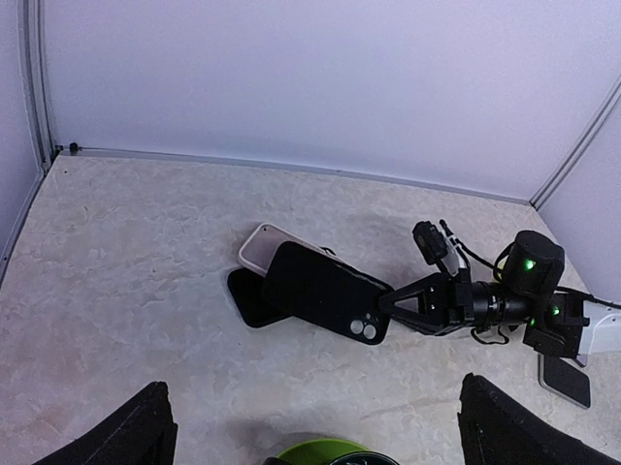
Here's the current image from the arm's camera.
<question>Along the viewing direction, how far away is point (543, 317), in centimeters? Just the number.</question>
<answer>33.8</answer>
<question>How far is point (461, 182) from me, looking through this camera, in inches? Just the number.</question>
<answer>29.4</answer>
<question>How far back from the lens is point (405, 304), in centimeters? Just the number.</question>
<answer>40.2</answer>
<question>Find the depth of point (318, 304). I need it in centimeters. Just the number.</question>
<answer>36.1</answer>
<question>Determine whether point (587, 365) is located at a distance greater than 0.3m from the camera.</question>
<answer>Yes.</answer>
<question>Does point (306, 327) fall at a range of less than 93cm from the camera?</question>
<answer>Yes.</answer>
